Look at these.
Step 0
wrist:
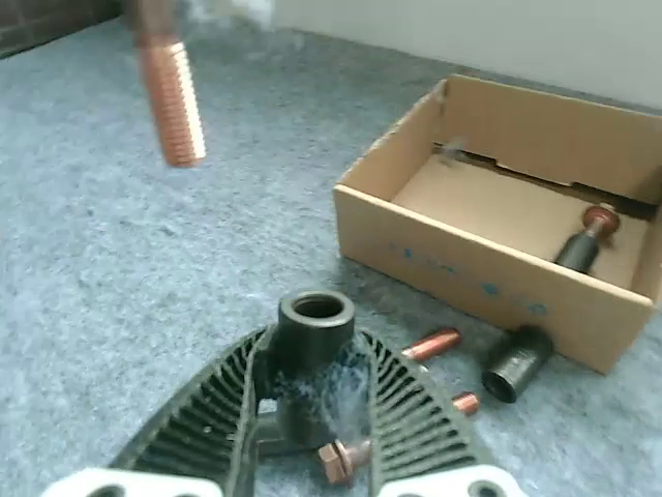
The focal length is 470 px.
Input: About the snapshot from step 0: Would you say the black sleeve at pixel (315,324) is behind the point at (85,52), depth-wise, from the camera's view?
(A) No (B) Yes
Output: A
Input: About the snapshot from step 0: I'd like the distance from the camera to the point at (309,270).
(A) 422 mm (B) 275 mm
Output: B
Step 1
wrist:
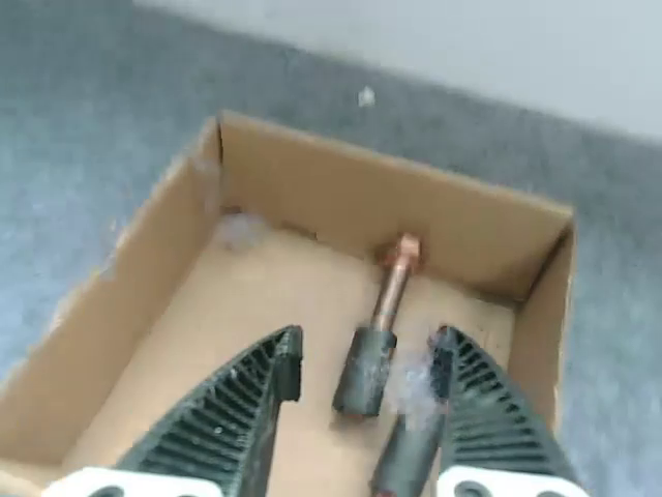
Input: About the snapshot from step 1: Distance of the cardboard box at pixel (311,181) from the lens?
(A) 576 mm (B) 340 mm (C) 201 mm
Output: C
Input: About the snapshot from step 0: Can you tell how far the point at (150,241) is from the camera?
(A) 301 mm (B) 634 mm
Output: A
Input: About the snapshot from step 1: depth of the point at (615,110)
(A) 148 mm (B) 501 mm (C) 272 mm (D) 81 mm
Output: C
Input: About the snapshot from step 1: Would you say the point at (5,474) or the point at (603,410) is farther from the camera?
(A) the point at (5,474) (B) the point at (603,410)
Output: B
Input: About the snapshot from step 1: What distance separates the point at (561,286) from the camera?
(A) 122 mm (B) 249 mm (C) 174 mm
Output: C
